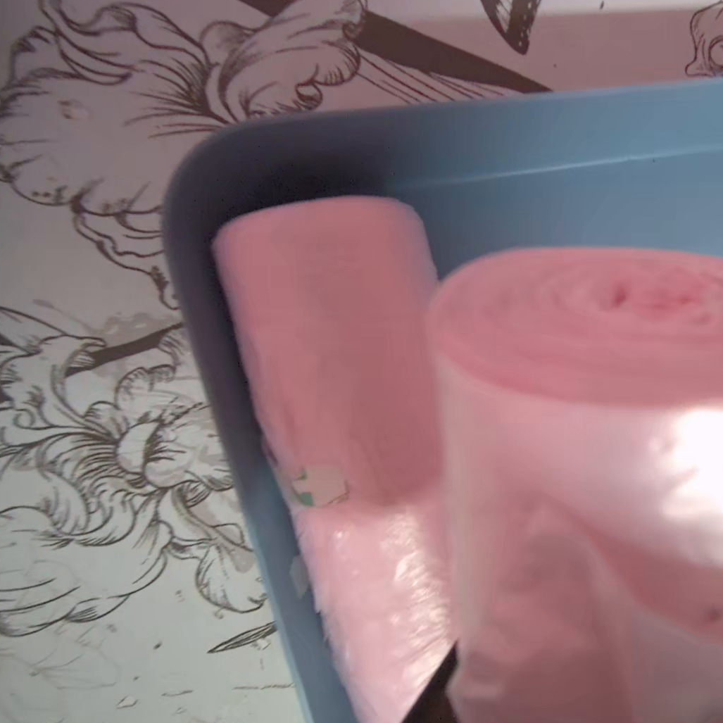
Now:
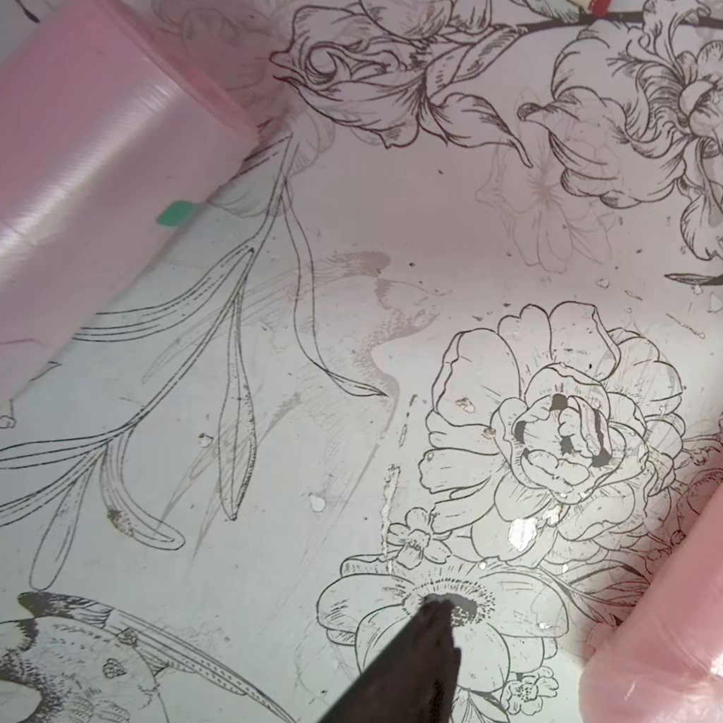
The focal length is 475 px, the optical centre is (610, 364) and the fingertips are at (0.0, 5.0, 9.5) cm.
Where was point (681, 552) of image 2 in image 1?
out of view
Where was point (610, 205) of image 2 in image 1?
[86, 619]
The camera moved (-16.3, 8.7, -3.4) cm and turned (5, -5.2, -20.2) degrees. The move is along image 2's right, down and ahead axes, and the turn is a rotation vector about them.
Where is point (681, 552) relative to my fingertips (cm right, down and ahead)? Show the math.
Same point in image 1: out of view, so can't triangulate
Estimated depth ~ 18.7 cm
Right of the camera ~ 2.8 cm
Down from the camera ~ 7.0 cm
From the fingertips = (right, down, depth) - fingertips = (2.8, 7.0, 18.7) - (0.0, 5.0, 9.5) = (2.8, 2.0, 9.2) cm
Is that point where the fingertips would close? no
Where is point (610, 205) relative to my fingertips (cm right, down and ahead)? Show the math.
Same point in image 1: (86, 619)
Lens distortion: small
With the camera's turn undone = (86, 619) rotated by (-5, 5.2, 20.2) degrees = (102, 465)
Parallax in x = 102 - 610 = -508 px
Pixels from centre = 102 - 610 = -508 px
Depth = (focal length * move right - pixels from centre * move ahead) / parallax = (475 * (-16.3) - (-508) * (-3.4)) / (-508) = (-7742.5 - 1727.2) / (-508) = -9469.7 / (-508) = 18.6 cm
Right of the camera ~ 0.0 cm
Down from the camera ~ -5.8 cm
From the fingertips = (right, down, depth) - fingertips = (0.0, -5.8, 18.6) - (0.0, 5.0, 9.5) = (0.0, -10.8, 9.1) cm
Is that point where the fingertips would close? no
